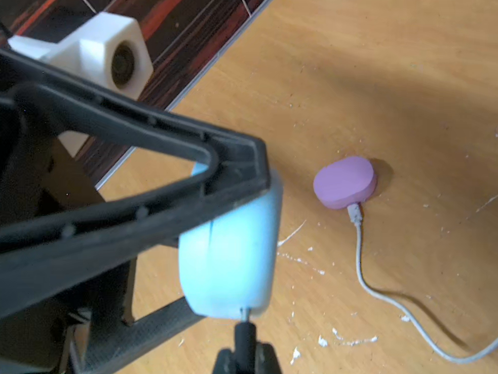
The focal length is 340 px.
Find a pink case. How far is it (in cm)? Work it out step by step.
Position in the image: (345, 183)
Edges: (317, 194), (374, 171)
Span in the image = √((374 - 317)² + (194 - 171)²) = 61 px
Actual span ≈ 5.7 cm
Depth = focal length × actual span / span in the image = 340 × 5.7 / 61 = 31.8 cm
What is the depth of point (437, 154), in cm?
32.6
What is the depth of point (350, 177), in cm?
32.9
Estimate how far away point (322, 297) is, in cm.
31.0
